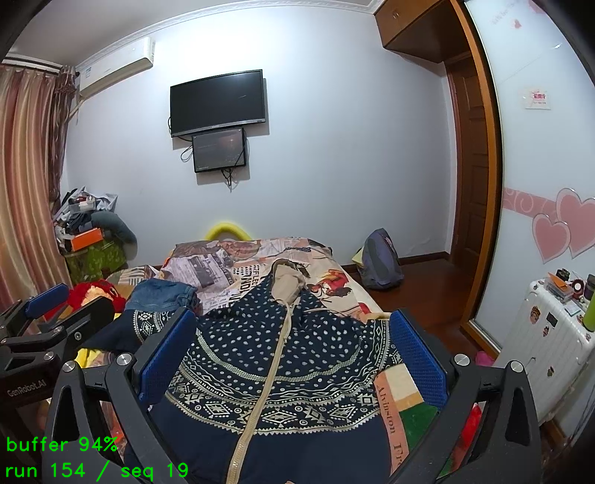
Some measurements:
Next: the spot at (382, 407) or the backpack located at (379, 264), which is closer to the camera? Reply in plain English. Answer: That would be the spot at (382, 407).
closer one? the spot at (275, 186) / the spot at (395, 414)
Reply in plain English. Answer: The spot at (395, 414) is the nearer one.
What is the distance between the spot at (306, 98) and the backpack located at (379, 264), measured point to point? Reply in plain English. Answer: I get 4.2 ft.
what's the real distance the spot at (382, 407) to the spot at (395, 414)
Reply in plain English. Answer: Roughly 0.1 ft in a straight line.
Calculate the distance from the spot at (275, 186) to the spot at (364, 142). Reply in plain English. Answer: ~2.4 ft
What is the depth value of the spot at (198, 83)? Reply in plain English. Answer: Estimated at 4.0 ft.
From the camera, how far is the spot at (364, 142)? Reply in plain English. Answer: Close to 5.0 ft.
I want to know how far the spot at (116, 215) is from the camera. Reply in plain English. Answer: Somewhere near 4.6 ft.
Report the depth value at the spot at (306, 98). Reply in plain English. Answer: Close to 4.6 ft.
